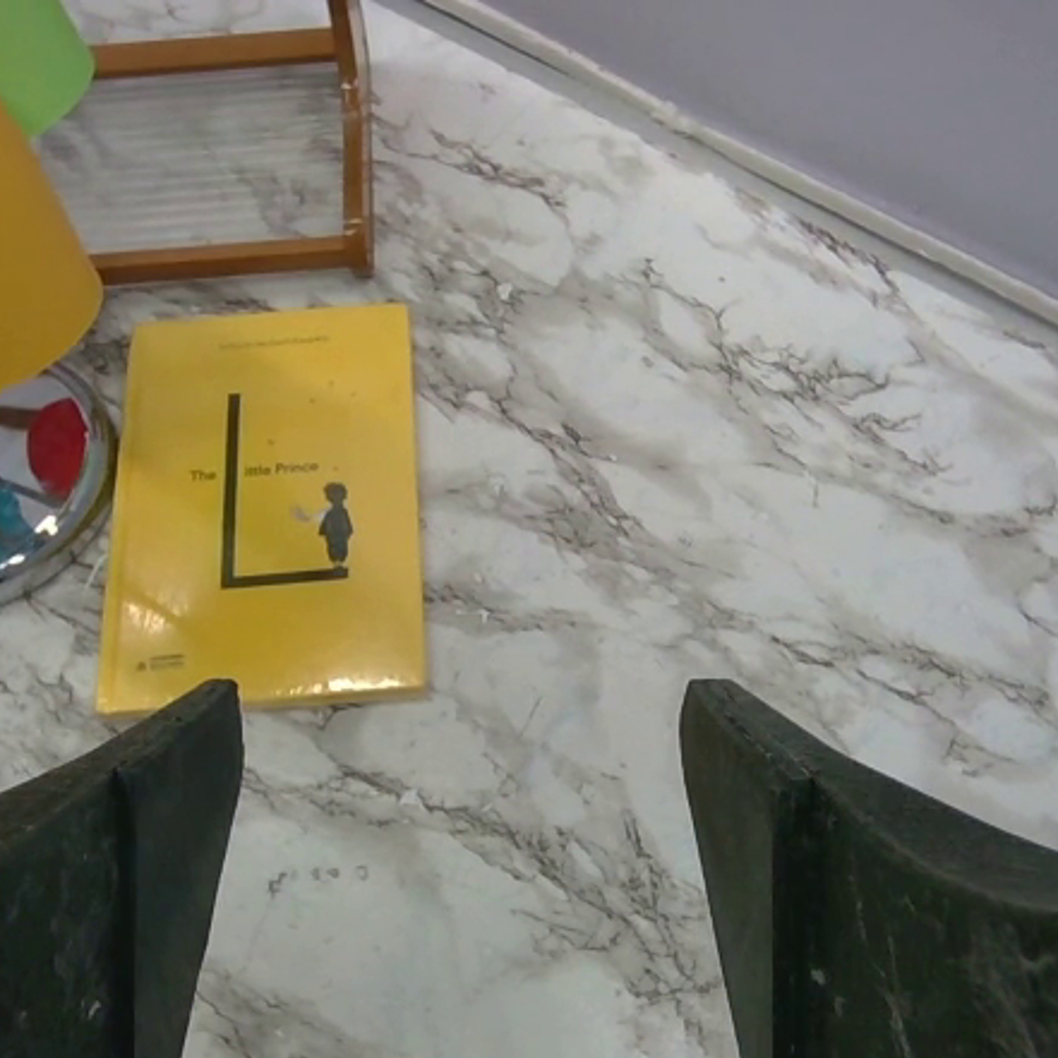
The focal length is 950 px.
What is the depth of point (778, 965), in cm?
10.1
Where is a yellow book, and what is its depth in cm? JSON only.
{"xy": [265, 569], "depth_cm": 44.3}
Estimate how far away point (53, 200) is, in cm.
28.3
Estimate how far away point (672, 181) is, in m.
0.557
